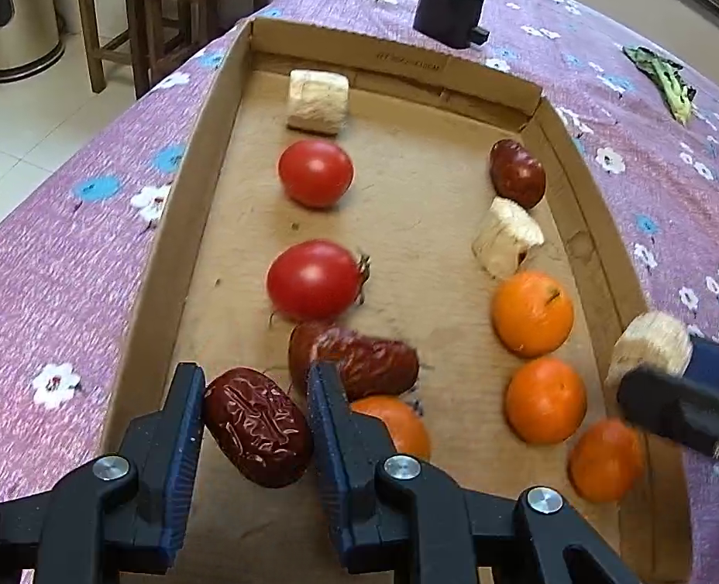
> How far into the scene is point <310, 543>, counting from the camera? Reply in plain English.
The distance between the lens and point <310, 543> is 0.137 m.
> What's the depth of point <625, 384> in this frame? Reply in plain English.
Measured from the camera, point <625, 384> is 0.124 m away.
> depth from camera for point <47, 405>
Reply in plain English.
In this image, the depth of point <47, 405> is roughly 0.138 m.
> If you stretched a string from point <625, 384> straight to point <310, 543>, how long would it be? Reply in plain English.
The segment joining point <625, 384> and point <310, 543> has a length of 0.106 m.
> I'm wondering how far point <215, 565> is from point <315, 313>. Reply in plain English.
The estimated distance from point <215, 565> to point <315, 313> is 0.090 m.
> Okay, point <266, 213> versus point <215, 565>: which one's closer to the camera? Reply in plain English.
Between point <266, 213> and point <215, 565>, the one more in the foreground is point <215, 565>.
